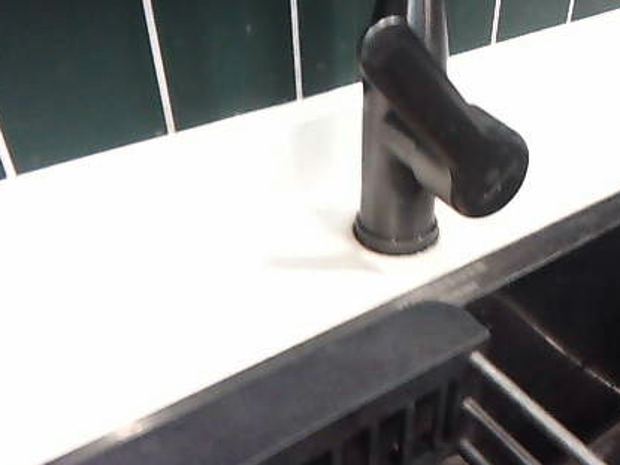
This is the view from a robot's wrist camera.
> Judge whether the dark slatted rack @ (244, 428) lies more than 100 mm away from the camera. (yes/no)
Yes.
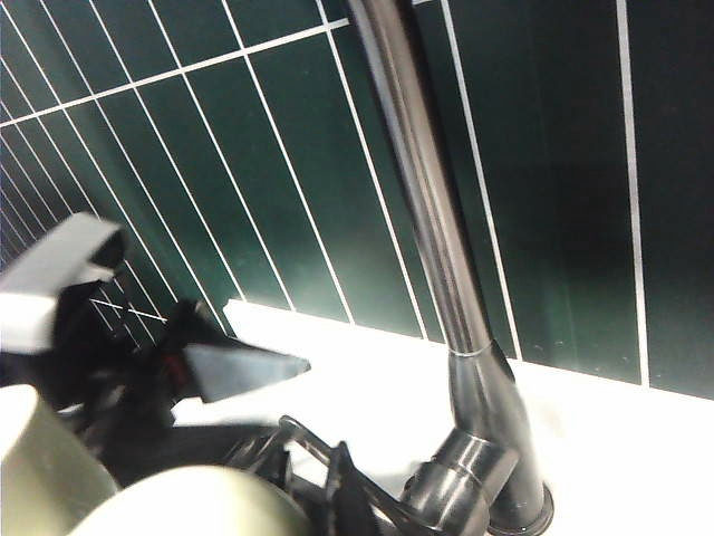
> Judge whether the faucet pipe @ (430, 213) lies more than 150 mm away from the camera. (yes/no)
Yes.
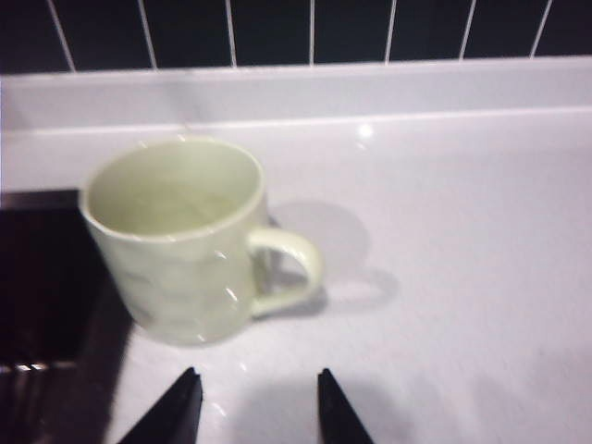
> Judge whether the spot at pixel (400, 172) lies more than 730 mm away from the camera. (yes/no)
No.
